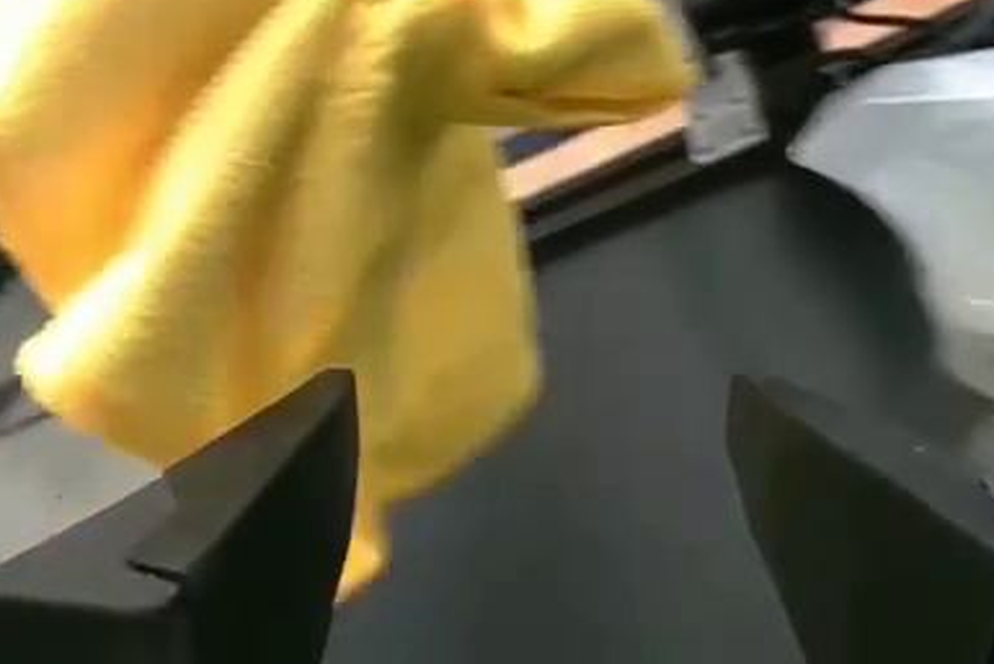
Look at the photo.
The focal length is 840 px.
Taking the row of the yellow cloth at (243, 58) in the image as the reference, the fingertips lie below it.
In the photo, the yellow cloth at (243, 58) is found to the left of the gripper.
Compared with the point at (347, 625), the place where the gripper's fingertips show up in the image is higher.
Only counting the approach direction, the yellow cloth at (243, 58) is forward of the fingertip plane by 0.030m.
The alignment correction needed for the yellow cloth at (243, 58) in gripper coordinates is 0.045m to the left and 0.042m up.
